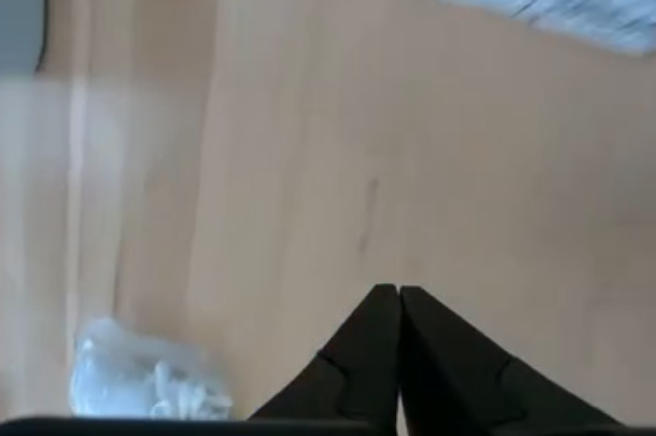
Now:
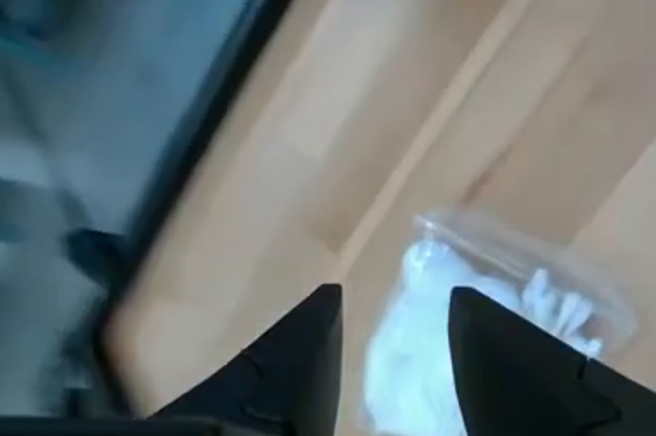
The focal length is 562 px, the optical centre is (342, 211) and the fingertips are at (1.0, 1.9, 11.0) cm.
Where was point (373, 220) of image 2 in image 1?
[70, 338]
